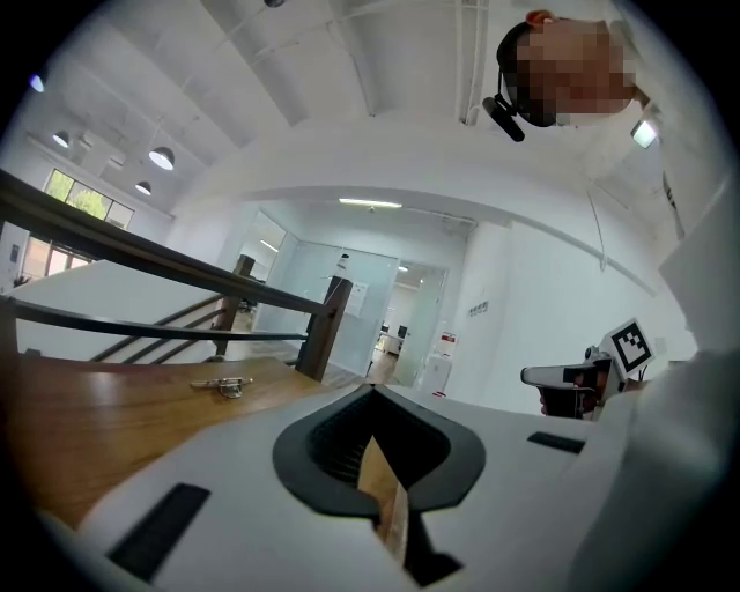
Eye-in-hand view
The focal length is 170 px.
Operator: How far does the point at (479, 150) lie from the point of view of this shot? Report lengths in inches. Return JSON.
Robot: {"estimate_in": 49.3}
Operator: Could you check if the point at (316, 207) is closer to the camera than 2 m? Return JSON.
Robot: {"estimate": false}
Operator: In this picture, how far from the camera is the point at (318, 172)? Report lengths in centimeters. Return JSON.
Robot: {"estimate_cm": 161.7}
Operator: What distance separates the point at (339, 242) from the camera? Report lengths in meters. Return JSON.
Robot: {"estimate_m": 3.616}
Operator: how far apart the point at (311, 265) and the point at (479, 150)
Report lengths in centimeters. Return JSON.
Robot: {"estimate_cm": 349.0}
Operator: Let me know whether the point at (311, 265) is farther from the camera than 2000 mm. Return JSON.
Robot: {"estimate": true}
